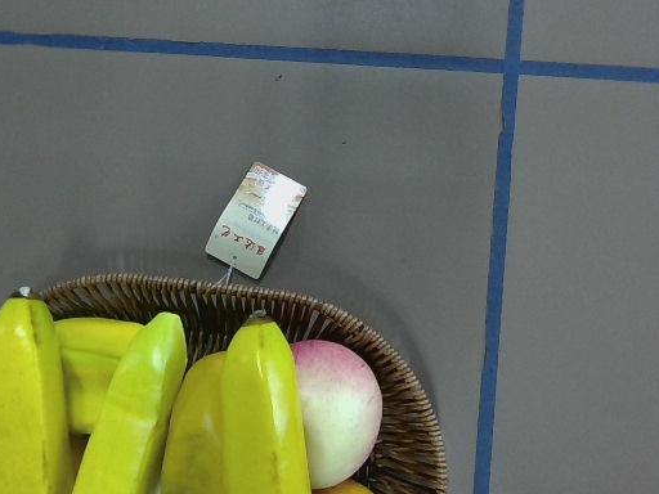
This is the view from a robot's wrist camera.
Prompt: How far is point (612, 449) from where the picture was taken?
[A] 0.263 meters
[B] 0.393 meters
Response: [B]

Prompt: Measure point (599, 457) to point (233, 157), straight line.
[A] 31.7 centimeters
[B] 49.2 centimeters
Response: [A]

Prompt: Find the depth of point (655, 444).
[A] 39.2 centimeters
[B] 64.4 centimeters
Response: [A]

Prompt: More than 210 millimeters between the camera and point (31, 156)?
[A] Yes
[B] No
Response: [A]

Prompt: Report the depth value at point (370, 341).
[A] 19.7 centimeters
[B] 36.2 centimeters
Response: [B]

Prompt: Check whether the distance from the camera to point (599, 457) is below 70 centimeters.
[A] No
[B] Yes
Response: [B]

